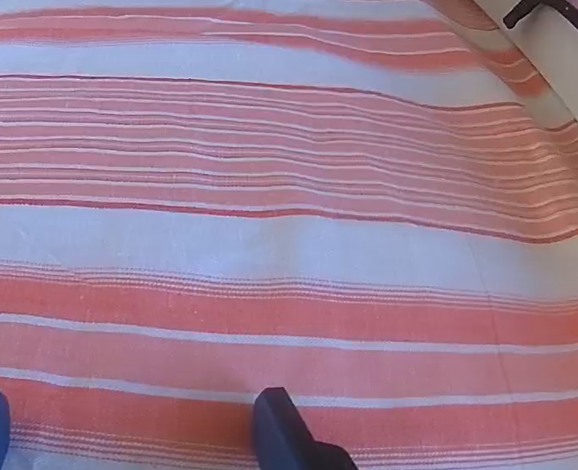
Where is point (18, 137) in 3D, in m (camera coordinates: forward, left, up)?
(0.173, 0.100, 0.038)

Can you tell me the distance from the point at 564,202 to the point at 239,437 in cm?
16.8

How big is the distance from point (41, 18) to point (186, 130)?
0.428 feet

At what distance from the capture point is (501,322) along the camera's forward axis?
15.8cm

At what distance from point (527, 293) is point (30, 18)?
0.885 ft

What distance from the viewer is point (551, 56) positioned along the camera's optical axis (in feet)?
0.85

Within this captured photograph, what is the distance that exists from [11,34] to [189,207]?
0.510 feet

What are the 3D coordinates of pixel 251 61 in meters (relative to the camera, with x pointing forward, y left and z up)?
(0.234, 0.014, 0.081)

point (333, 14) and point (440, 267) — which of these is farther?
point (333, 14)

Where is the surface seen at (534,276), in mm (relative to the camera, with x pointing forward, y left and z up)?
(175, -92, -13)

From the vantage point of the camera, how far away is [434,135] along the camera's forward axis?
219 millimetres

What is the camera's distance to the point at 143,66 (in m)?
0.22

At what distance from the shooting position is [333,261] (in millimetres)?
161

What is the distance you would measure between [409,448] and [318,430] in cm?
2.6

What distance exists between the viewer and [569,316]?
165 mm

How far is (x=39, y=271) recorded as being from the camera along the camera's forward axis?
0.14 meters

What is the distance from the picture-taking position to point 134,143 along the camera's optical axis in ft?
0.60

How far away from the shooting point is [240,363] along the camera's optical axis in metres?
0.13

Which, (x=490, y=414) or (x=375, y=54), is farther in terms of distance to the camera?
(x=375, y=54)

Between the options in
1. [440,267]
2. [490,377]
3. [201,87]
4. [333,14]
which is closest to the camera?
[490,377]

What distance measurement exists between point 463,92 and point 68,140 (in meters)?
0.19

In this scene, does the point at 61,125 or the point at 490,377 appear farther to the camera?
the point at 61,125

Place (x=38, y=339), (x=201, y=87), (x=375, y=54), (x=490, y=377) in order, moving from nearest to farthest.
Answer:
(x=38, y=339)
(x=490, y=377)
(x=201, y=87)
(x=375, y=54)
